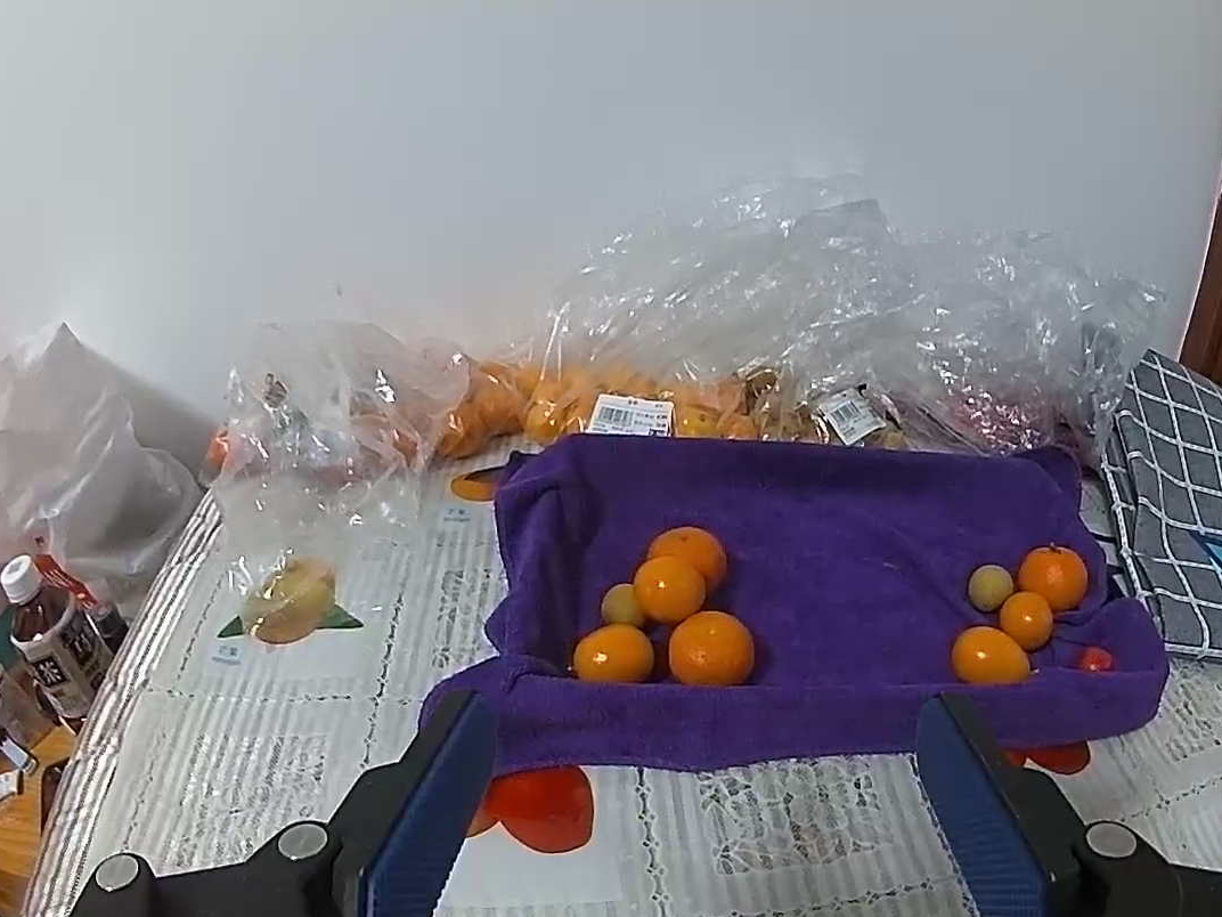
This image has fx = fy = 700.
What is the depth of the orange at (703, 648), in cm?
31.7
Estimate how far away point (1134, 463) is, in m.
0.44
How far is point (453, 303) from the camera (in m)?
0.53
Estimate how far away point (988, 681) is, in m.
0.32
